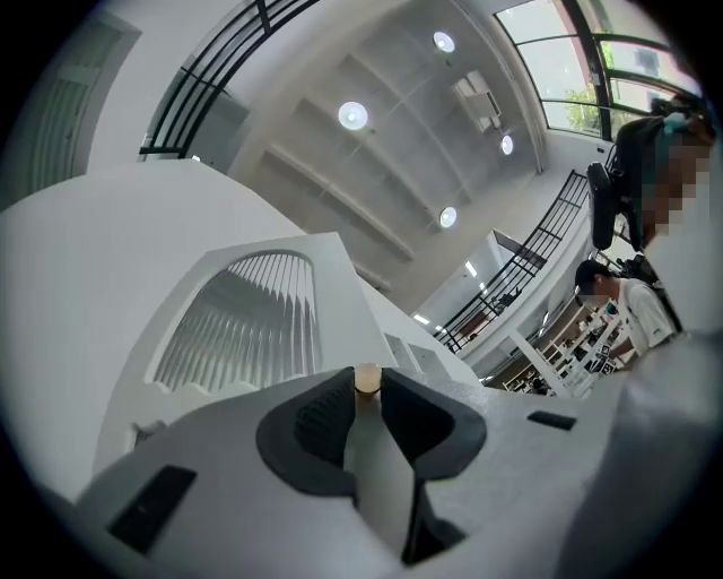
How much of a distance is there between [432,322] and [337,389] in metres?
6.687

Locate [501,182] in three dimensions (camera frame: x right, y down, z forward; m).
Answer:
(4.432, -3.380, 4.140)

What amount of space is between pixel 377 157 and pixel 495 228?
13.014 ft

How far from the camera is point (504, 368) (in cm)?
402.8

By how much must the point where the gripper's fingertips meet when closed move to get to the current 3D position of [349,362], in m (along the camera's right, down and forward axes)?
(-0.021, 0.010, 0.025)

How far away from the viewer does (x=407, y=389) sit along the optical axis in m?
0.078

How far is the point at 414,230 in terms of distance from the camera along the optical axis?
4.881m

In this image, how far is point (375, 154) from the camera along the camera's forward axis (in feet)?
11.154

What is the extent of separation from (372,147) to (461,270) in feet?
14.727

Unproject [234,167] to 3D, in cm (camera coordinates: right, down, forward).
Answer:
(-238.8, -217.5, 228.7)

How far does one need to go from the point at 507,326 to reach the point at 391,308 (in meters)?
3.293

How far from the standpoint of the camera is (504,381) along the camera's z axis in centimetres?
401.0

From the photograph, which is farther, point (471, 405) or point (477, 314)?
point (477, 314)

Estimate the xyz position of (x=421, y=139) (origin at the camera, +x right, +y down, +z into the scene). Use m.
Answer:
(1.399, -3.595, 3.285)

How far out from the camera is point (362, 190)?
12.868 ft

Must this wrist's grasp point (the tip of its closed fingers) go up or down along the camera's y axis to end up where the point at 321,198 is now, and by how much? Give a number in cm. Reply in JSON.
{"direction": "up", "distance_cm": 220.4}

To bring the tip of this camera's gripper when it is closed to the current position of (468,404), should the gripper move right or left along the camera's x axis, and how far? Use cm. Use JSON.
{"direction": "right", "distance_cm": 3.4}

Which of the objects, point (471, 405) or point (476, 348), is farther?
point (476, 348)

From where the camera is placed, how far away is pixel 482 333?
3.341m

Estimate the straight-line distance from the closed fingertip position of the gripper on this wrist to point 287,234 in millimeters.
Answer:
1493

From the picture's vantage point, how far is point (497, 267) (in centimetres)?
530.3

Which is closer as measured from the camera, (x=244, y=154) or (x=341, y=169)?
(x=244, y=154)

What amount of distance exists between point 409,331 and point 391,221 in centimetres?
383.0

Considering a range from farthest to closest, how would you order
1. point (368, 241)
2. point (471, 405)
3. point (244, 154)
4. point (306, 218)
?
point (368, 241)
point (306, 218)
point (244, 154)
point (471, 405)

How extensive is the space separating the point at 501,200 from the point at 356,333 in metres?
6.568

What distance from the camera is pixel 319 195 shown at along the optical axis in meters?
3.763

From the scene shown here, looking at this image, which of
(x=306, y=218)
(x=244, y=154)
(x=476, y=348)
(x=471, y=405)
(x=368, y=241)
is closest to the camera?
(x=471, y=405)
